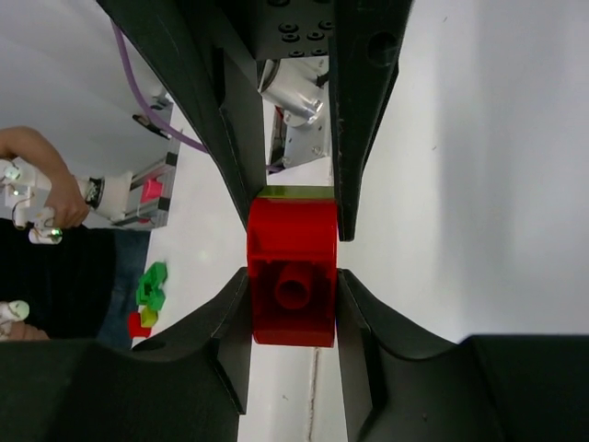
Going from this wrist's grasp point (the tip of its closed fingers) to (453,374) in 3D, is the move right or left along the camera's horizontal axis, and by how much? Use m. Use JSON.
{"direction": "right", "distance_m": 0.021}

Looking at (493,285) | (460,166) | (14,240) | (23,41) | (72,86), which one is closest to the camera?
(493,285)

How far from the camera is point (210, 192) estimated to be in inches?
26.50

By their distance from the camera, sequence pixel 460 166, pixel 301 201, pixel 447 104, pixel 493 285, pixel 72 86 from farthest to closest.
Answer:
pixel 72 86 > pixel 447 104 > pixel 460 166 > pixel 493 285 > pixel 301 201

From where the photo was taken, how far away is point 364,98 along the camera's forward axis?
105mm

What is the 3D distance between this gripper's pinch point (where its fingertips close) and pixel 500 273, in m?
0.198

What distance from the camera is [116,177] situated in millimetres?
1041

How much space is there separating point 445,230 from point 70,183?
3.146 ft

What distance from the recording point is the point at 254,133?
14.6 centimetres

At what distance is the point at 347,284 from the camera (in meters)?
0.123

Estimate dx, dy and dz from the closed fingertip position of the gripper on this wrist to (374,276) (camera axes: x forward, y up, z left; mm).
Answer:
(213, -29, -75)

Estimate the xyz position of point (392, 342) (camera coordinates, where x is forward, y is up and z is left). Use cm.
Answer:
(7.5, -2.4, -1.9)

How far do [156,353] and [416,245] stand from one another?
296 mm

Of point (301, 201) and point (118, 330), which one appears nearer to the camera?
point (301, 201)

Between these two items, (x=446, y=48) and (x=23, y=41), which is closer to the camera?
(x=446, y=48)

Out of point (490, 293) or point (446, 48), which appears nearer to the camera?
point (490, 293)

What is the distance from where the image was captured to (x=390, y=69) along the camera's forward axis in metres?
0.099

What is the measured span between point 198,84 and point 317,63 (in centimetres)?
40.5

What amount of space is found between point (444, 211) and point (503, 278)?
0.246ft

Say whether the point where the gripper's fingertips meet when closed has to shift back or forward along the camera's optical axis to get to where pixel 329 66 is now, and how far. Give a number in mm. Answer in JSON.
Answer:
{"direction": "back", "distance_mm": 40}

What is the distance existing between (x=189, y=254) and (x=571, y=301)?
1.980 ft

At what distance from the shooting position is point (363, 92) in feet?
0.342

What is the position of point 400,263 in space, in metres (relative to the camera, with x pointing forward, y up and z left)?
(0.340, -0.036, -0.094)

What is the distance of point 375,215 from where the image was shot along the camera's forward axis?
0.376m

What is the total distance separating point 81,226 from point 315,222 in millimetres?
1141

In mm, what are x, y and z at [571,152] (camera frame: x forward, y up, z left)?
(252, 52, -190)

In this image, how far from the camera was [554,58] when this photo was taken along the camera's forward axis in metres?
0.273
